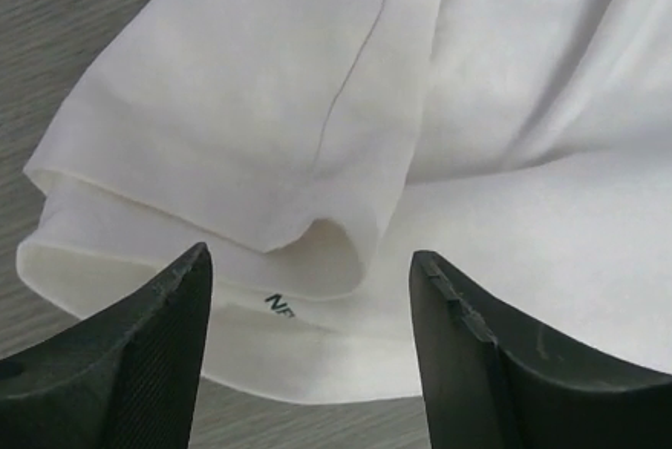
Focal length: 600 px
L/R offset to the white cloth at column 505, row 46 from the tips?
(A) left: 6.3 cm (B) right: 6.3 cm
(B) right: 6.3 cm
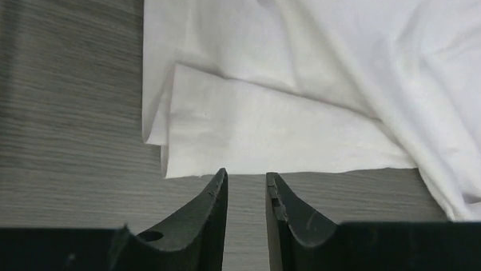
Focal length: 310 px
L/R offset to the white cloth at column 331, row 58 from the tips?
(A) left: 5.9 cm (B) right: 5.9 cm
(B) right: 5.9 cm
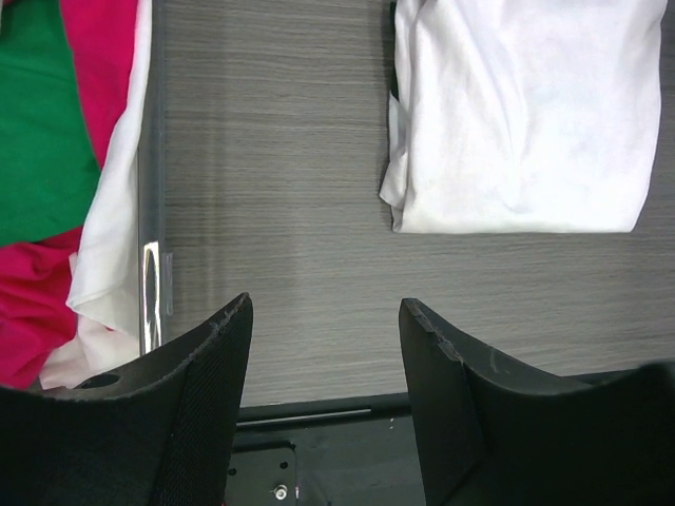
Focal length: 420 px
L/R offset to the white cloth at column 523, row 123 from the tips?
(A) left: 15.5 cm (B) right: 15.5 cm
(B) right: 15.5 cm
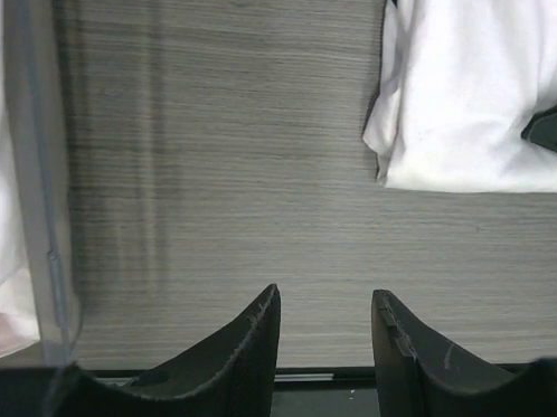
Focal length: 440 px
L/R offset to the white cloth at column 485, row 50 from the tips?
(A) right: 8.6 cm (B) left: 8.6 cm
(A) right: 8.6 cm
